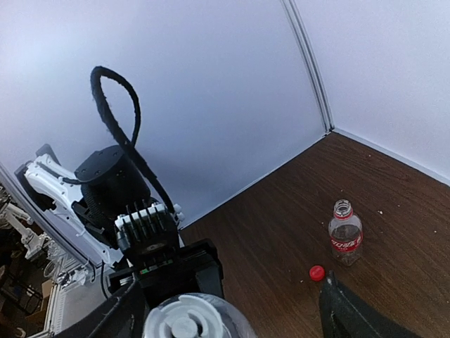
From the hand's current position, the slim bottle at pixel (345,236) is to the right.
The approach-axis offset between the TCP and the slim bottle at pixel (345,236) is nine inches.
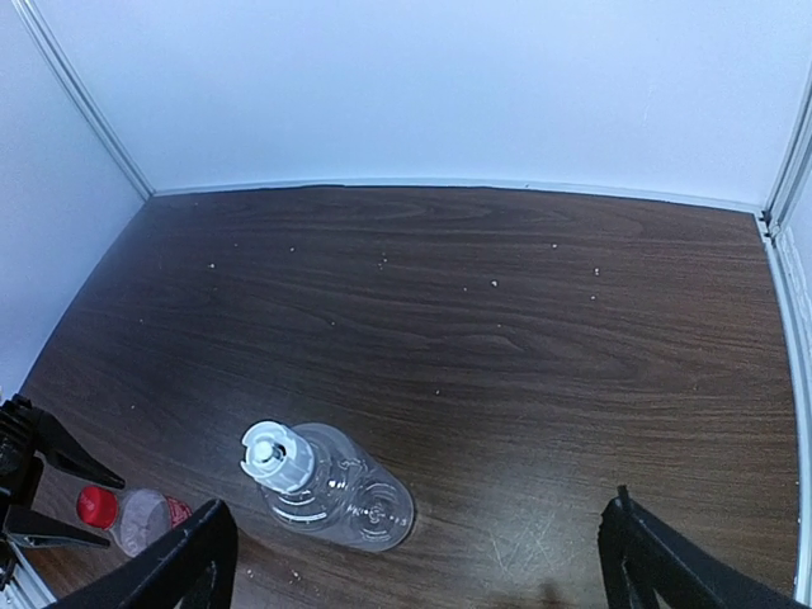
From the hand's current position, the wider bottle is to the left.
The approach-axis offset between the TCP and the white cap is three inches.
